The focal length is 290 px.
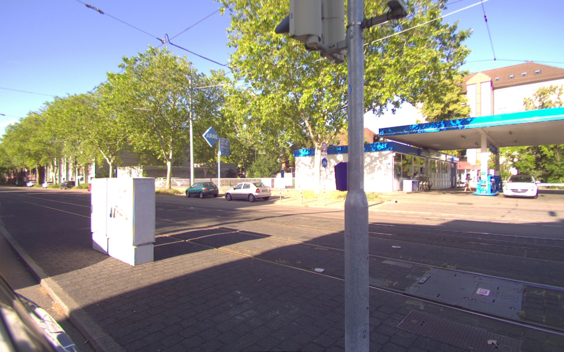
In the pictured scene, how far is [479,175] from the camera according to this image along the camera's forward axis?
49.6 m

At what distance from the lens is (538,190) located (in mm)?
18306

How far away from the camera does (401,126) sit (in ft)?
72.4

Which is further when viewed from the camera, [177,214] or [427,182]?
[427,182]

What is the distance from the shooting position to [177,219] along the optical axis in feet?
34.0

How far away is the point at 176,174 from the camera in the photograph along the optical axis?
162ft

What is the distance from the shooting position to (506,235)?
6956 mm

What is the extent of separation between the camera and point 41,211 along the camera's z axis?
1404 centimetres

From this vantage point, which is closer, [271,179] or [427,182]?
[427,182]

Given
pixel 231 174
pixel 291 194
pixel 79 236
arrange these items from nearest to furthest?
pixel 79 236, pixel 291 194, pixel 231 174

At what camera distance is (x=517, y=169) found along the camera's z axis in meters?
40.3

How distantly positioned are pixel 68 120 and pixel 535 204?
163 feet

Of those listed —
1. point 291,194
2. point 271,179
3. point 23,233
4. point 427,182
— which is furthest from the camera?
point 271,179

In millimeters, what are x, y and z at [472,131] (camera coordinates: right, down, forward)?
(13979, -3063, 21056)

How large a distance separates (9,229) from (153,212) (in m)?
7.44

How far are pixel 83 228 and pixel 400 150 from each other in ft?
72.3

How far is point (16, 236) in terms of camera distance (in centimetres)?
764

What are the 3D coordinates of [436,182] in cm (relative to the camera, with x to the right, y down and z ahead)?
(1760, 75, 3251)

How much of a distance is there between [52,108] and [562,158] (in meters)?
76.0

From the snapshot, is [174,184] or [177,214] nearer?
[177,214]

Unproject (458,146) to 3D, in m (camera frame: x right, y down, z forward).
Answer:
(18.79, -2.89, 30.54)

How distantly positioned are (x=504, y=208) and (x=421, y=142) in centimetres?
1423

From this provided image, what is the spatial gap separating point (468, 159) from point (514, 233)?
51.0 metres
